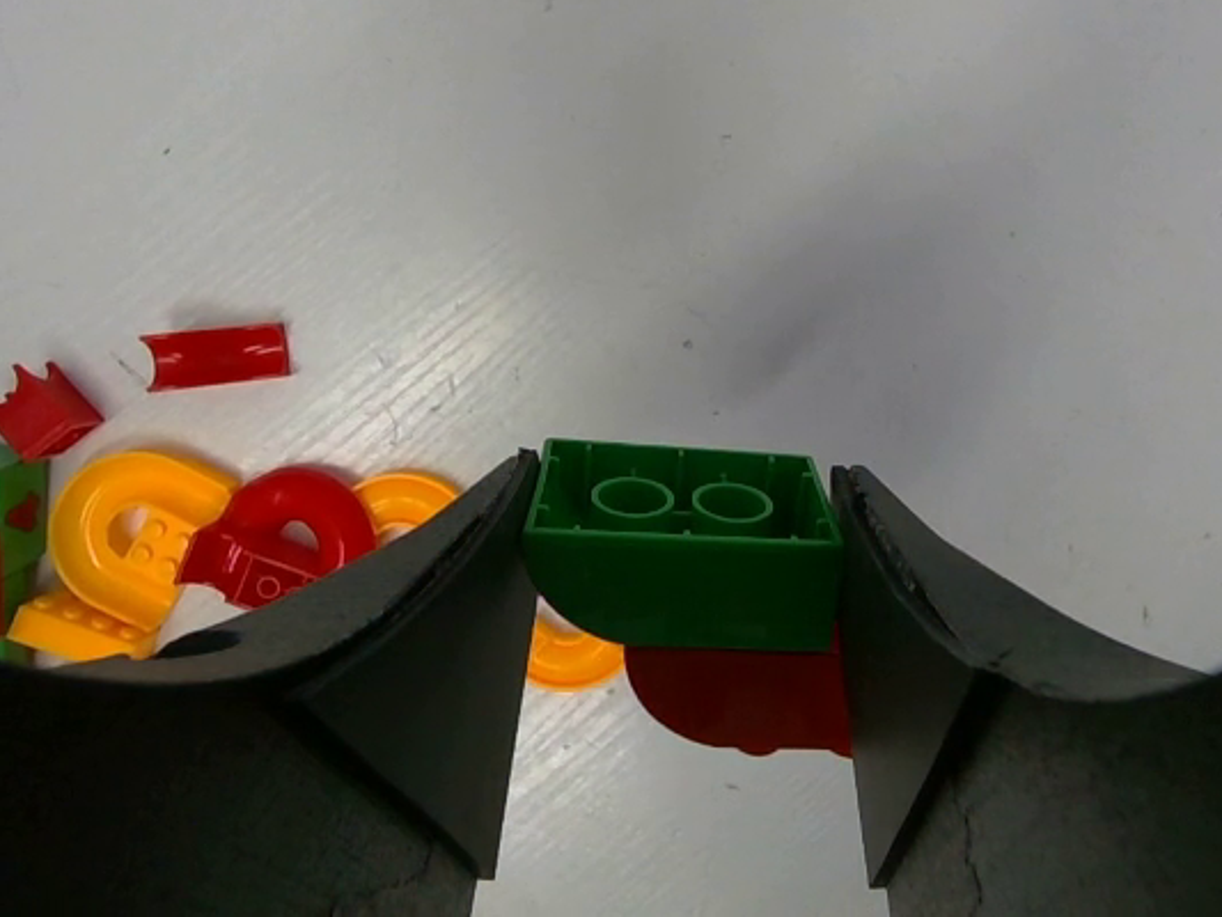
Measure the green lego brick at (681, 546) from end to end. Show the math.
True size ≈ 4.5 cm
Edge pixels: (526, 537), (839, 557)
Size in pixels = √((839 − 526)² + (557 − 537)²) = 314 px
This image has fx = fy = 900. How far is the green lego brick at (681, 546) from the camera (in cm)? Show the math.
Depth = focal length × true size / size in pixels = 900 × 4.5 / 314 = 12.9 cm
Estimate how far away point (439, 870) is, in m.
0.093
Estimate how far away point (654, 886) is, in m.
0.284
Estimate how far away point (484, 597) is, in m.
0.109
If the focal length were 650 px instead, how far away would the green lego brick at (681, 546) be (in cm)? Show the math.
Depth = focal length × true size / size in pixels = 650 × 4.5 / 314 = 9.3 cm
